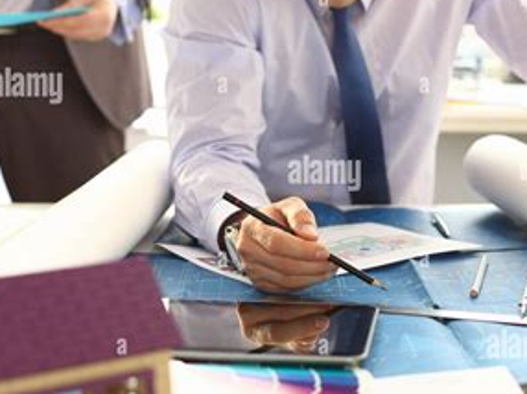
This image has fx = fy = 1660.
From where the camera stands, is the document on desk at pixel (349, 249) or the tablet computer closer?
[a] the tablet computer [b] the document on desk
a
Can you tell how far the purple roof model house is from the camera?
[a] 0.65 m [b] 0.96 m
b
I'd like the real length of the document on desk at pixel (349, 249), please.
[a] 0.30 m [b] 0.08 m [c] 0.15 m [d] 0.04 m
a
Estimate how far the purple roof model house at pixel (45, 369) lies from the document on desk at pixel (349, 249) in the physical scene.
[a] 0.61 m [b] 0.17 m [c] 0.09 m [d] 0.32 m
a
